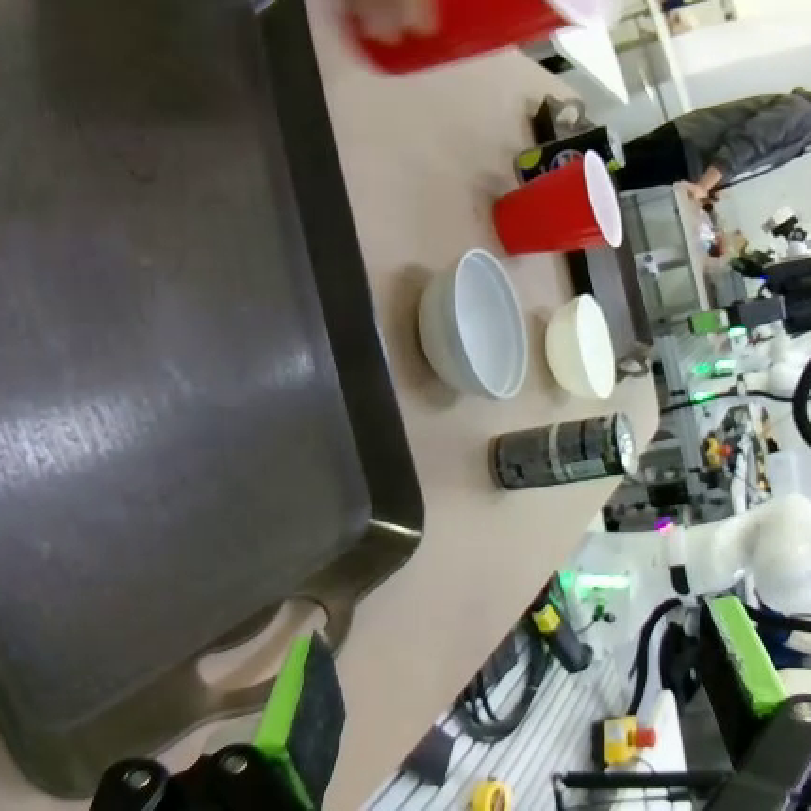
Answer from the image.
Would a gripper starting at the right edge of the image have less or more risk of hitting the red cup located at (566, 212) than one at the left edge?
More.

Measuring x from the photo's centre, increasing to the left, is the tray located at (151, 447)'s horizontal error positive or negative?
Positive.

